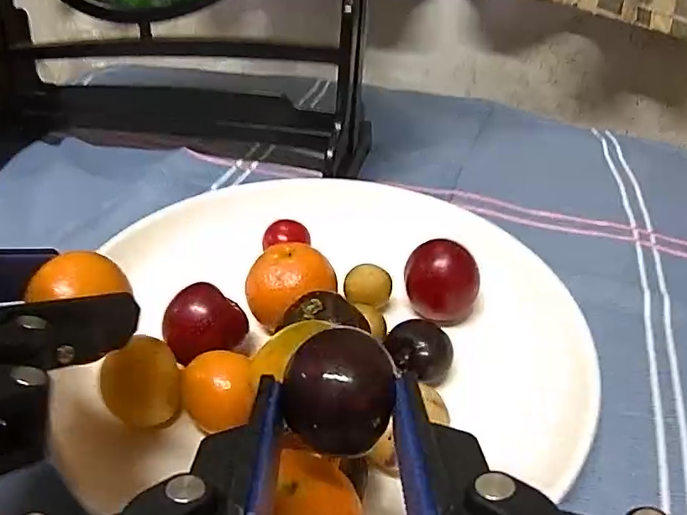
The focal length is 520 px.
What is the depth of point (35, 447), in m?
0.078
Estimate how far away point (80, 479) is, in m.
0.154
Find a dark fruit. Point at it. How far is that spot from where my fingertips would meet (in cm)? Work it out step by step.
Where the fingertips would meet: at (345, 402), depth ≈ 12.9 cm
Dark fruit: at (340, 376), depth ≈ 11.1 cm
Forward = object depth - fingertip depth = 11.1 - 12.9 = -1.8 cm
Right of the fingertips ≈ -0.1 cm
Down from the fingertips ≈ -1.1 cm
Total distance = √(forward² + right² + down²) = √((-1.8)² + (-0.1)² + (-1.1)²) = 2.1 cm
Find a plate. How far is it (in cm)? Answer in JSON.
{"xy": [522, 384], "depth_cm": 22.4}
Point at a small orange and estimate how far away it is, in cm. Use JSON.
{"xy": [219, 380], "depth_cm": 19.1}
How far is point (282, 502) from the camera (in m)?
0.129
